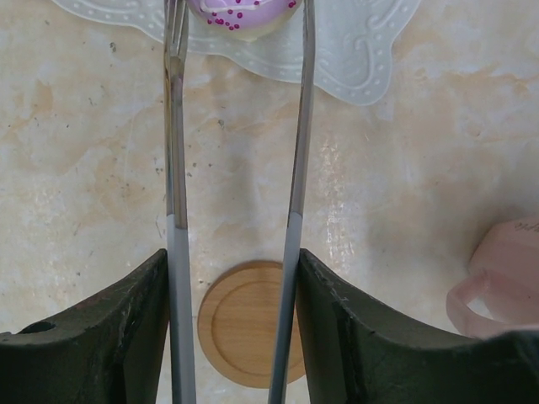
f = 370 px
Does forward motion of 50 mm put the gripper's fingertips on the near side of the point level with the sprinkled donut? yes
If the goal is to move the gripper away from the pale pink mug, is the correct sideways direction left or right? left
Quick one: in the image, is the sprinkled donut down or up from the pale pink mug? up
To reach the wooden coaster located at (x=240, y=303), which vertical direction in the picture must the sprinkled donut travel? down
